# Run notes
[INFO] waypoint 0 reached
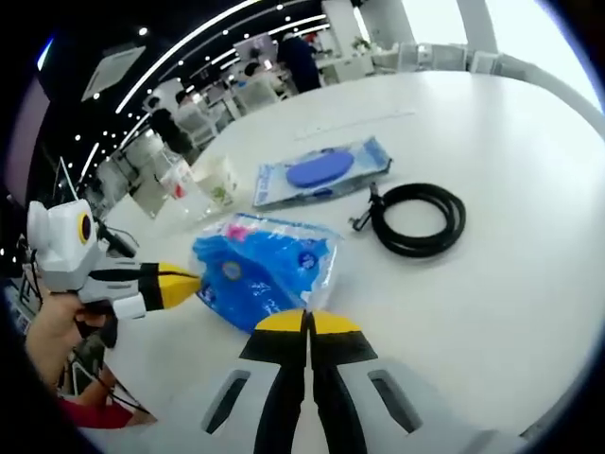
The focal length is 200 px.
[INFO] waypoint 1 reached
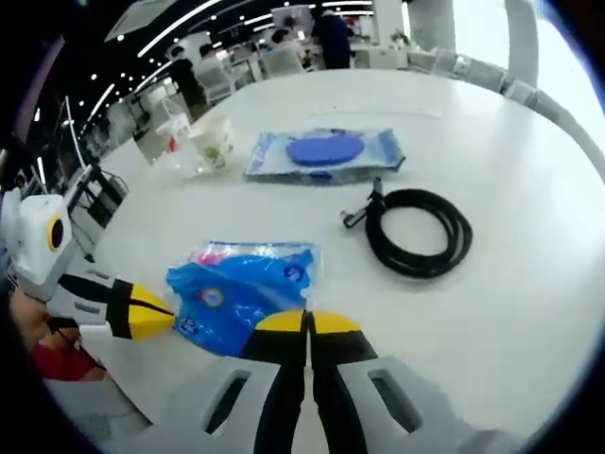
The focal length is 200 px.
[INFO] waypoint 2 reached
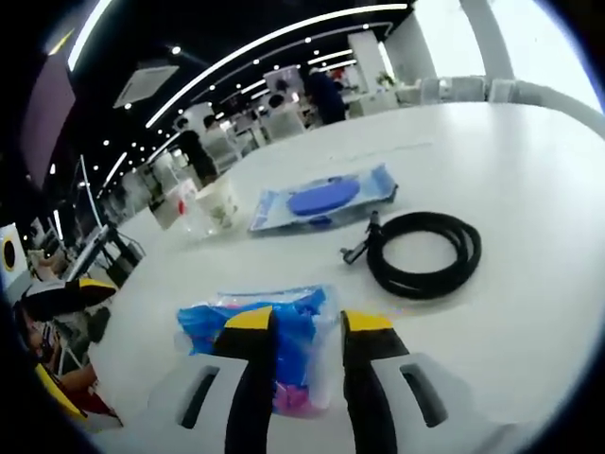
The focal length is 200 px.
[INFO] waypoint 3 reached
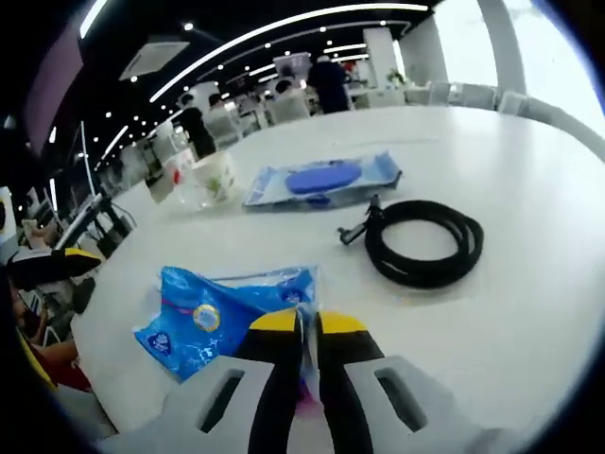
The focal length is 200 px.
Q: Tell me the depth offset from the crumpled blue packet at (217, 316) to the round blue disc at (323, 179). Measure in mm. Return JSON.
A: {"estimate_mm": 152}
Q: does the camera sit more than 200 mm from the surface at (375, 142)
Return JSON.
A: {"estimate": true}
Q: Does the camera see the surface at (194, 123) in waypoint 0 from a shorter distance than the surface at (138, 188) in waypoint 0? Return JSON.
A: {"estimate": true}
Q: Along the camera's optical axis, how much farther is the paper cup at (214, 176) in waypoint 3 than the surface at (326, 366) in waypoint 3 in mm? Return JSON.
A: {"estimate_mm": 208}
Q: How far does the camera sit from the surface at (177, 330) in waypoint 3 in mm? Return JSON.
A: {"estimate_mm": 98}
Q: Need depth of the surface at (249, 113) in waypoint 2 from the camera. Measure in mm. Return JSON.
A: {"estimate_mm": 3083}
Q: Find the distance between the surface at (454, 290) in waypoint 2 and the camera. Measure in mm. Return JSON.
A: {"estimate_mm": 115}
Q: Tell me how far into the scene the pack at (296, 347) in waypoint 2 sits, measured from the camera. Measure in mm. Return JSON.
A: {"estimate_mm": 117}
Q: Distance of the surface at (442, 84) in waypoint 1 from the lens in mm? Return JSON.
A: {"estimate_mm": 506}
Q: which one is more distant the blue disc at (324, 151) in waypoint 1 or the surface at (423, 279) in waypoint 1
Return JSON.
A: {"estimate": "blue disc at (324, 151) in waypoint 1"}
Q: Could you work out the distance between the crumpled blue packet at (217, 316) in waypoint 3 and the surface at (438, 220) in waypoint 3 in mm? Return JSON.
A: {"estimate_mm": 201}
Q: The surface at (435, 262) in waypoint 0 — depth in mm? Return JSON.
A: {"estimate_mm": 156}
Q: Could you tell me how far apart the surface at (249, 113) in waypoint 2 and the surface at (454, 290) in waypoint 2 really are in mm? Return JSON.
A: {"estimate_mm": 3746}
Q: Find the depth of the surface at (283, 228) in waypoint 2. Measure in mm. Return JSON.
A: {"estimate_mm": 275}
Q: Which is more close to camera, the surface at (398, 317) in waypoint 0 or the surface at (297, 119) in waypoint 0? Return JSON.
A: {"estimate": "surface at (398, 317) in waypoint 0"}
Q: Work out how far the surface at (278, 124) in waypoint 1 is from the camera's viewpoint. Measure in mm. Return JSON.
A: {"estimate_mm": 376}
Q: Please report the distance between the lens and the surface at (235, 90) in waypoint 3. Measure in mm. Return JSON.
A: {"estimate_mm": 2724}
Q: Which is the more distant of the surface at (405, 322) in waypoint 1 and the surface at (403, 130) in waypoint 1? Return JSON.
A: {"estimate": "surface at (403, 130) in waypoint 1"}
